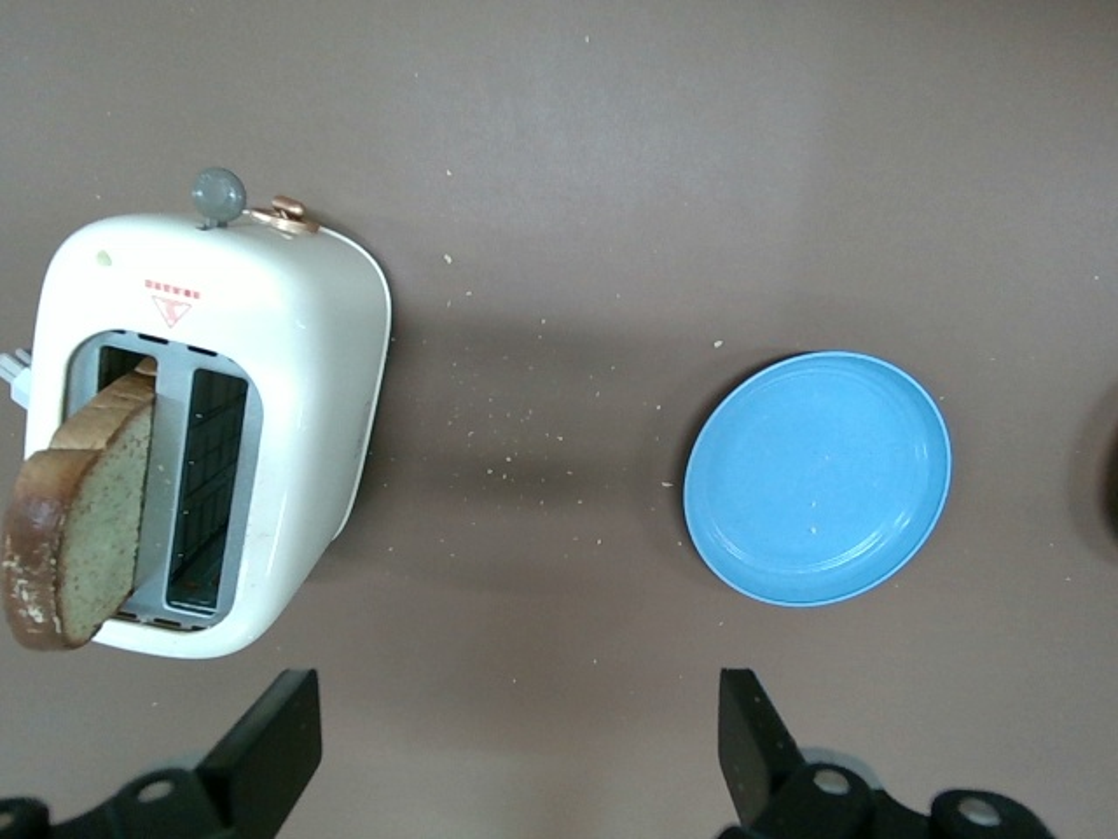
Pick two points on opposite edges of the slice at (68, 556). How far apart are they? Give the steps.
Real size ≈ 10.1 cm
Edge pixels: (58, 647), (85, 405)
Size in pixels = sqrt((85 - 58)^2 + (647 - 405)^2) = 244 px
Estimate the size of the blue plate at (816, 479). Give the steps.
Real size ≈ 19.8 cm
Edge pixels: (685, 478), (949, 478)
Size in pixels = 949 - 685 = 264 px
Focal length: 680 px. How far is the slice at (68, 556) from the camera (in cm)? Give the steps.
Distance from the camera = focal length * real size / size in pixels = 680 * 10.1 / 244 = 28.1 cm
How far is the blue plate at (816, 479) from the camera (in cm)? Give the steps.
Distance from the camera = focal length * real size / size in pixels = 680 * 19.8 / 264 = 51.0 cm
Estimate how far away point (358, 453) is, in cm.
45.7
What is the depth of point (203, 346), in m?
0.305
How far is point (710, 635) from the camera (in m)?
0.551
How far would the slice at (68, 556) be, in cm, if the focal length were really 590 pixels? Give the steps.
Distance from the camera = focal length * real size / size in pixels = 590 * 10.1 / 244 = 24.4 cm
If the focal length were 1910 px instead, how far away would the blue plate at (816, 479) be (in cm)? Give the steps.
Distance from the camera = focal length * real size / size in pixels = 1910 * 19.8 / 264 = 143.2 cm
